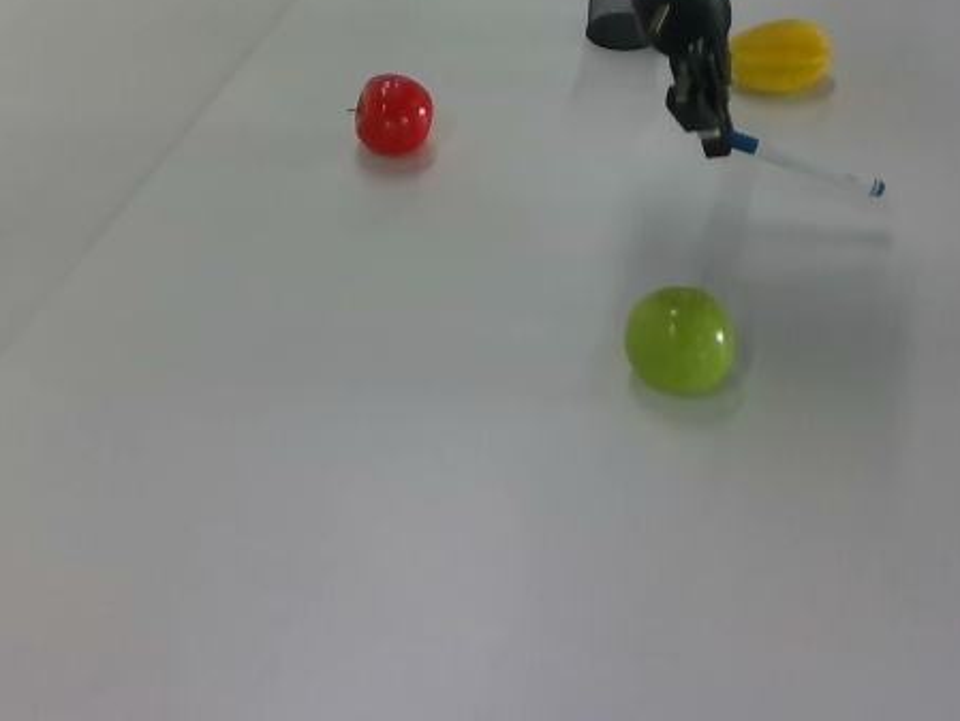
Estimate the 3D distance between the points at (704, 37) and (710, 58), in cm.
3.0
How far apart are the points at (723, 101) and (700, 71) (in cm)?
7.1
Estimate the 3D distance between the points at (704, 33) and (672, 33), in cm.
2.5
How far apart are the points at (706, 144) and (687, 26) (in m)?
0.13
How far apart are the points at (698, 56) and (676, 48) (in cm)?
2.2
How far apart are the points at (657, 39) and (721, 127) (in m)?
0.11
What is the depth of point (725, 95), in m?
1.13
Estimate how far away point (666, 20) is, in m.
1.05
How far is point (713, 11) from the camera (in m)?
1.05
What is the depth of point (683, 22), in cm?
104.9
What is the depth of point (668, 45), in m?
1.07
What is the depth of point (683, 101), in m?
1.06
